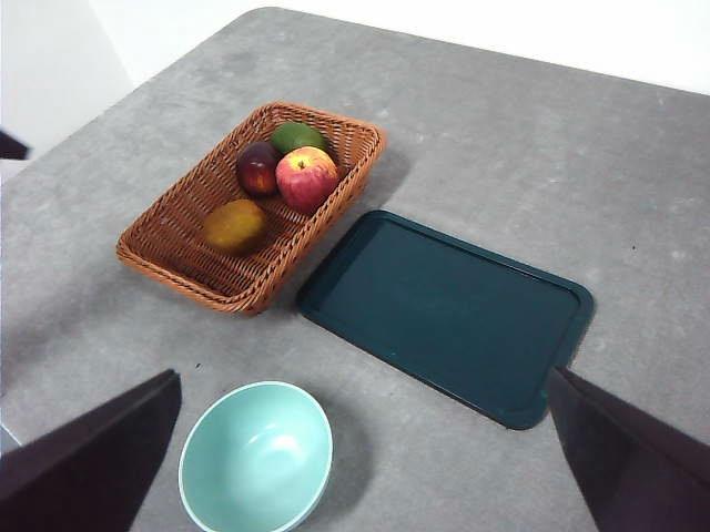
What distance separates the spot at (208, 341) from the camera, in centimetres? 52.0 cm
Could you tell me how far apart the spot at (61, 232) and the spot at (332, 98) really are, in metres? 0.416 m
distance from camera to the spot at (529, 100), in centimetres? 68.6 cm
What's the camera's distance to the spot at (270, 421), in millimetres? 434 mm
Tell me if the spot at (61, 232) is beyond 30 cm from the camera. Yes
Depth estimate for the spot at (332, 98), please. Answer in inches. 29.7 in
